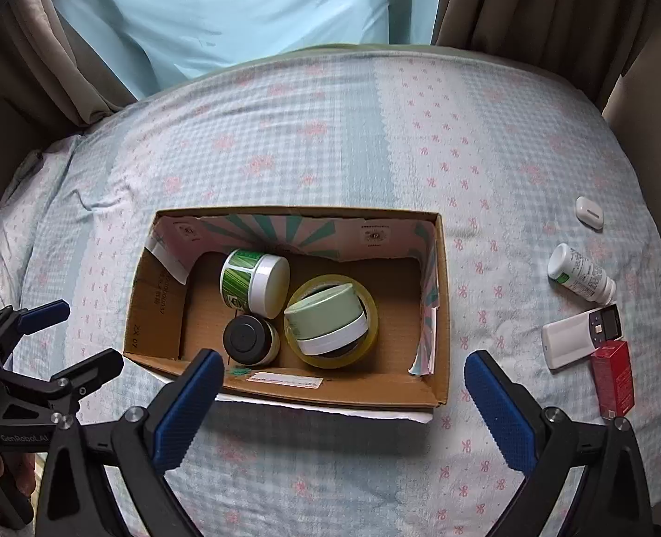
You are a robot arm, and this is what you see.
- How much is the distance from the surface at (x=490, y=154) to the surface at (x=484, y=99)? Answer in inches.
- 6.2 inches
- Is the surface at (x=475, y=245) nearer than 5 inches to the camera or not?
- No
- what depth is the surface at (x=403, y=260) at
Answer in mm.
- 321 millimeters
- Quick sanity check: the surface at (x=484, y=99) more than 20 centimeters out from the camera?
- Yes
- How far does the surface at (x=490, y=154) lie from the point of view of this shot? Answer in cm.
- 36.5 centimeters
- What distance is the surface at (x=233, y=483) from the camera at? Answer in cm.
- 26.1 centimeters
